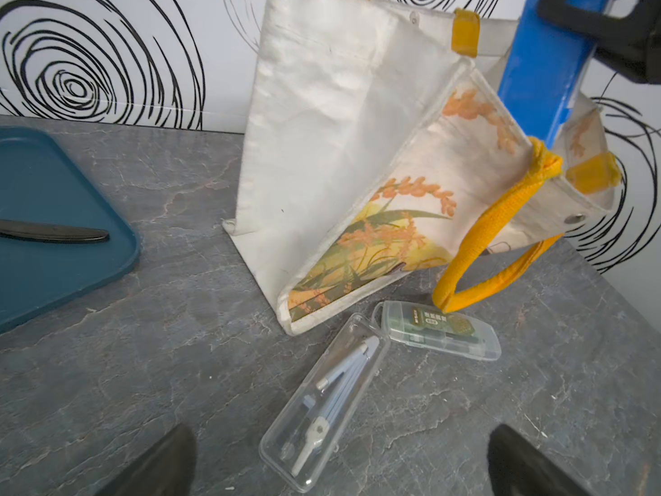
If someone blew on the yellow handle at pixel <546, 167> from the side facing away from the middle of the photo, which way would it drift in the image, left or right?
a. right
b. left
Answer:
b
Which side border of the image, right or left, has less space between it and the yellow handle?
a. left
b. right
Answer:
b
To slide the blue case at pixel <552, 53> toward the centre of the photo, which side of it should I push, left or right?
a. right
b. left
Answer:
a
